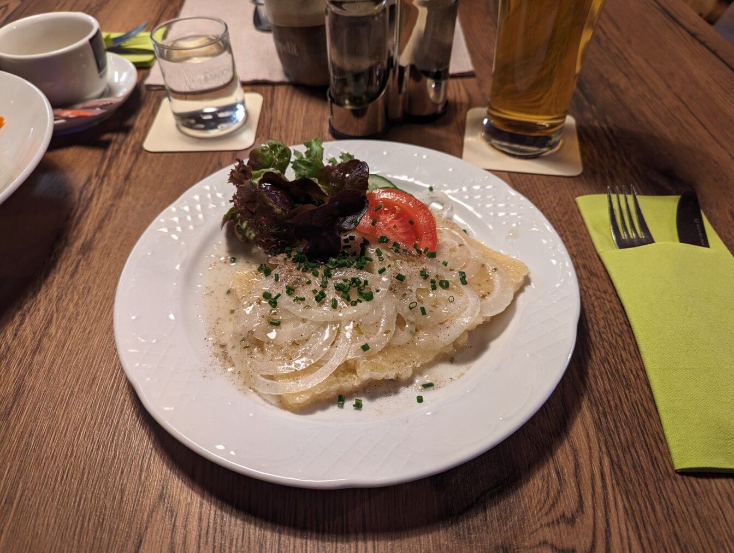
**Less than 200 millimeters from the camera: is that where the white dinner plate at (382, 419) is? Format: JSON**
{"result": false}

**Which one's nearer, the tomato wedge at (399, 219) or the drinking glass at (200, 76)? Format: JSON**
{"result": "tomato wedge"}

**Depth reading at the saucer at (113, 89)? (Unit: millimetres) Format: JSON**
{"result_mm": 546}

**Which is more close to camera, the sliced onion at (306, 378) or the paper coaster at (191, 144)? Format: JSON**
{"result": "sliced onion"}

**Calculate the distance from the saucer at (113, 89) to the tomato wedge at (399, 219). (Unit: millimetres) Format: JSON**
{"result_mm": 310}

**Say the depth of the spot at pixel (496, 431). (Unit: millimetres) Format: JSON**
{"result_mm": 306}

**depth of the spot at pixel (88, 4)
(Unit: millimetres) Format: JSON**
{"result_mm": 680}

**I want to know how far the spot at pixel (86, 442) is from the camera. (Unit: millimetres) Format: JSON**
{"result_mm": 334}

